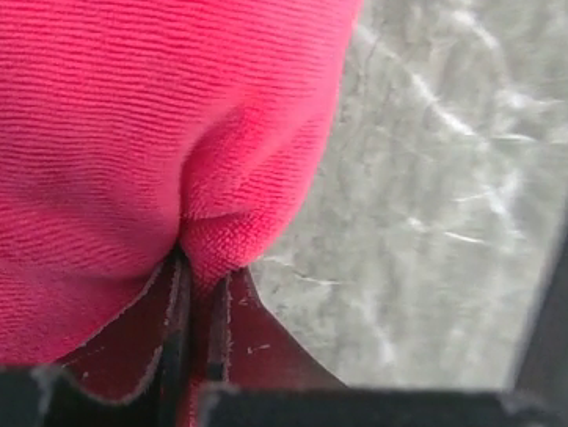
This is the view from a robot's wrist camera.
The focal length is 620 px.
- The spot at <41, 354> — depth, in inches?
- 5.0 inches, roughly.
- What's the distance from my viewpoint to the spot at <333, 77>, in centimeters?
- I'd estimate 12.3 centimeters.
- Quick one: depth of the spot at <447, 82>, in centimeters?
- Maybe 20.2 centimeters.
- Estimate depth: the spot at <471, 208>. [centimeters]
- I'd say 23.4 centimeters.
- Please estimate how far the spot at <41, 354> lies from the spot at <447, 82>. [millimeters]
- 148 millimeters
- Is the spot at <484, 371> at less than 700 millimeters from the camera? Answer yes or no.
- Yes
